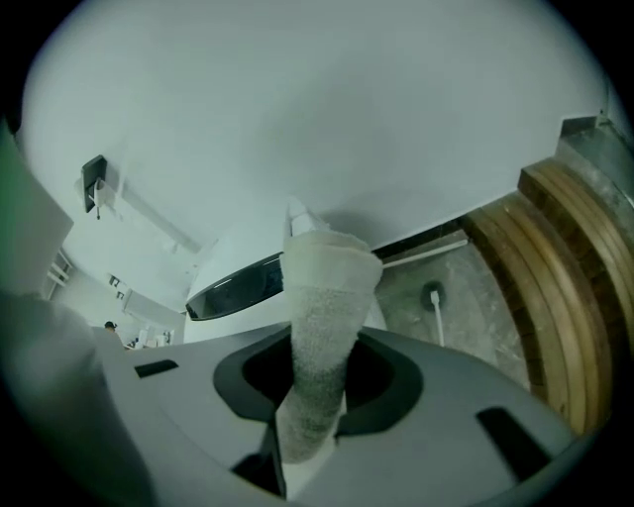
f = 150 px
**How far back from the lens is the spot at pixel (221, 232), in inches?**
19.1 in

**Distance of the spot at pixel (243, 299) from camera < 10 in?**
Yes

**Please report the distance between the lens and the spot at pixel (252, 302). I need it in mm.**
169 mm

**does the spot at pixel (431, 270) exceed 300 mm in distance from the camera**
Yes

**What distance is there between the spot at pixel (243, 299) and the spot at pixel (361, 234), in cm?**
43.6 cm

